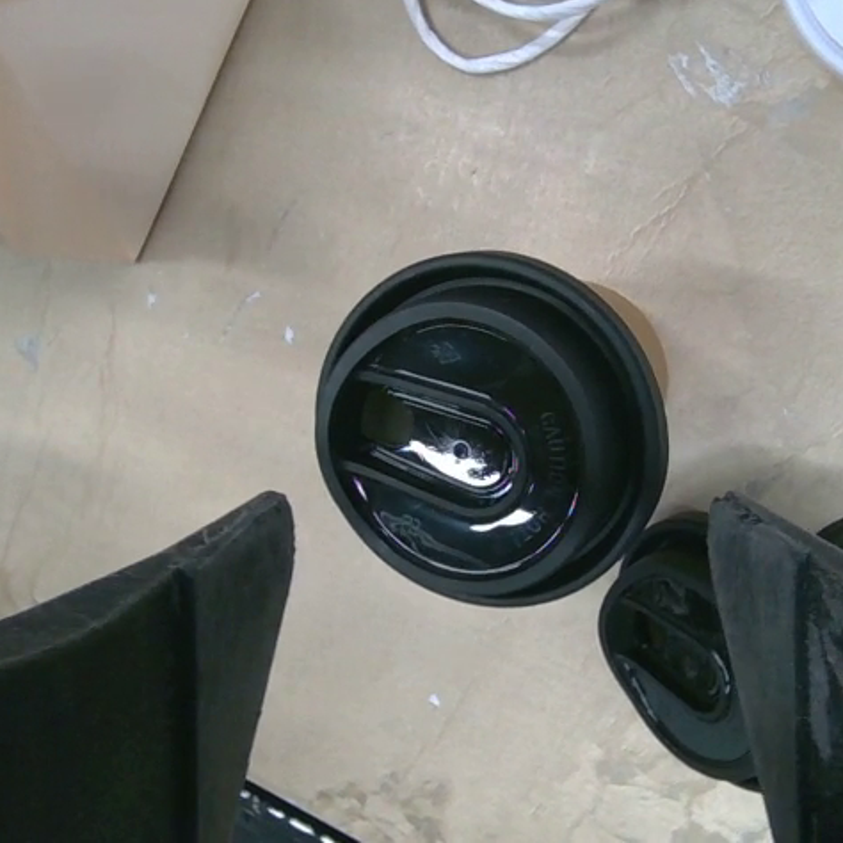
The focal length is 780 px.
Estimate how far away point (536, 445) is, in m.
0.170
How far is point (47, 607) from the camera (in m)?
0.091
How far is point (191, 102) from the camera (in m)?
0.296
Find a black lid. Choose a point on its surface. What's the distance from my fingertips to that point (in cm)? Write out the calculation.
Where the fingertips would meet: at (500, 507), depth ≈ 15.0 cm
Black lid: at (491, 424), depth ≈ 17.4 cm
Ahead = object depth − fingertip depth = 17.4 − 15.0 = 2.4 cm
Right of the fingertips ≈ -0.2 cm
Down from the fingertips ≈ -1.6 cm
Total distance = √(ahead² + right² + down²) = √(2.4² + (-0.2)² + (-1.6)²) = 2.9 cm
